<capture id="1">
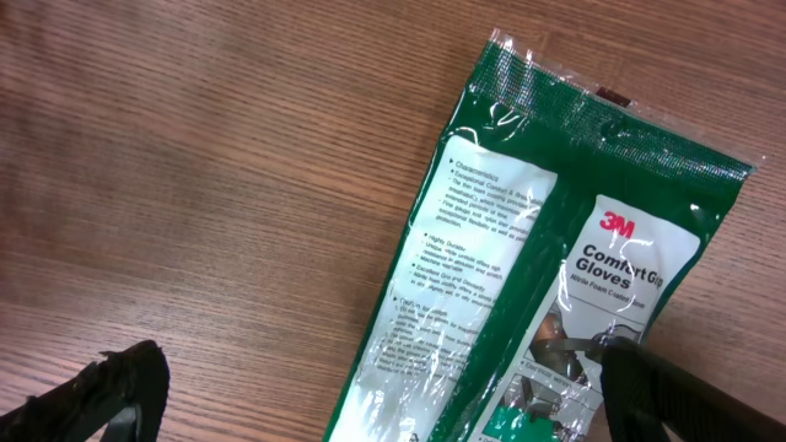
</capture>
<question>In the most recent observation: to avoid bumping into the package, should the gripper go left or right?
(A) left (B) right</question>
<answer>(A)</answer>
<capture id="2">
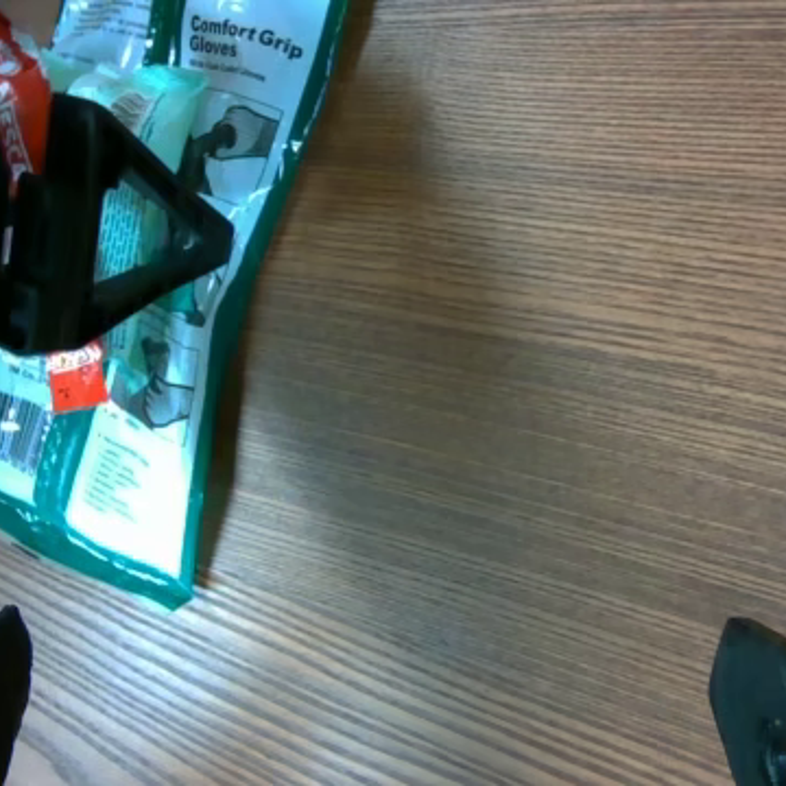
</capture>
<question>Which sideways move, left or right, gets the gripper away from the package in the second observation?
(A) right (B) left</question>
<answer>(A)</answer>
